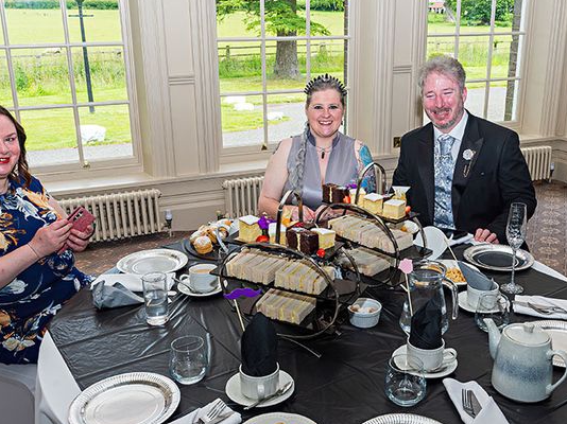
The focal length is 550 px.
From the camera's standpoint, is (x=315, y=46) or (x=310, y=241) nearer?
(x=310, y=241)

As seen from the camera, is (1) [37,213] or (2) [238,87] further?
(2) [238,87]

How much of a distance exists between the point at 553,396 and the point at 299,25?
169 inches

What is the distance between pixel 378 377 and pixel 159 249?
1.26 metres

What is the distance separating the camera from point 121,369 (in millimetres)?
1573

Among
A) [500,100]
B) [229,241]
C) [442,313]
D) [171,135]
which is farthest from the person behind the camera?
[500,100]

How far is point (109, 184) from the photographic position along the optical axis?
4533 millimetres

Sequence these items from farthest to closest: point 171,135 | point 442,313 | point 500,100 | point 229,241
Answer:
1. point 500,100
2. point 171,135
3. point 229,241
4. point 442,313

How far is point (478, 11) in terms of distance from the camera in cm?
577

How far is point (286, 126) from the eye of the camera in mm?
5249

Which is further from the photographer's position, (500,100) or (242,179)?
(500,100)

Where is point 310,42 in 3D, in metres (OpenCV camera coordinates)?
(0.25, -1.59, 5.13)

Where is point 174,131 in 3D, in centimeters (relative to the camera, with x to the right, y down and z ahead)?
(-93, -68, 462)

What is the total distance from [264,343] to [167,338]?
494mm

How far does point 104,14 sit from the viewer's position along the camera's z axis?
4514 mm

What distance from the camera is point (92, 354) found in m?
1.65

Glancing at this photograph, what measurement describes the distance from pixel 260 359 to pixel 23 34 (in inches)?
158

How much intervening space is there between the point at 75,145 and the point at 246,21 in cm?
187

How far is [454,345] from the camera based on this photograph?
5.38ft

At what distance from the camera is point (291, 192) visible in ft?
5.81

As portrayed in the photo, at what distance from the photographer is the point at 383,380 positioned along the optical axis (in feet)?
4.88

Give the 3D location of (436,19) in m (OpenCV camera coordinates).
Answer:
(1.54, -1.94, 5.54)

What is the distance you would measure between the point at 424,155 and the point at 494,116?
12.7 feet
